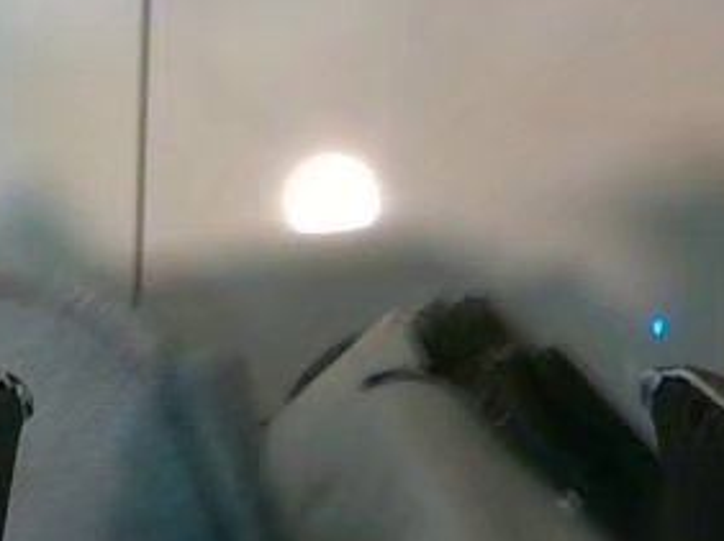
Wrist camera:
Which is at a greater distance from the camera, point (689, 503) or point (465, 70)? Tell me briefly.
Answer: It's point (465, 70).
How far back from the lens is point (39, 183)? Tell me briefly.
Answer: Its depth is about 55 cm.
What is the depth value of point (263, 26)? Tell me briefly.
Answer: 54 cm from the camera.
